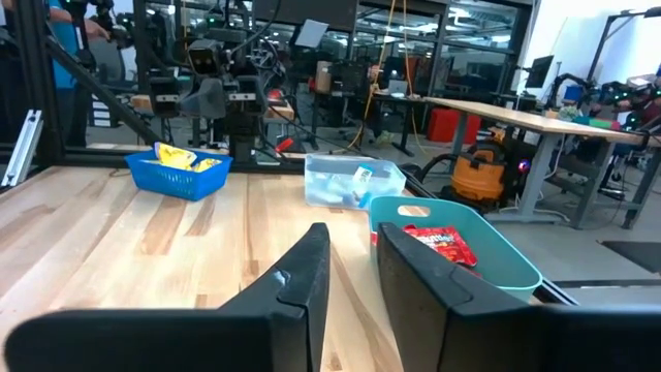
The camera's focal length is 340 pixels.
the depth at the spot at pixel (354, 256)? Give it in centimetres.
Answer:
46.4 cm
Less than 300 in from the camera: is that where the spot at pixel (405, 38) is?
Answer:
yep
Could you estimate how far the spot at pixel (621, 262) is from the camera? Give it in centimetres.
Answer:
235.1 cm
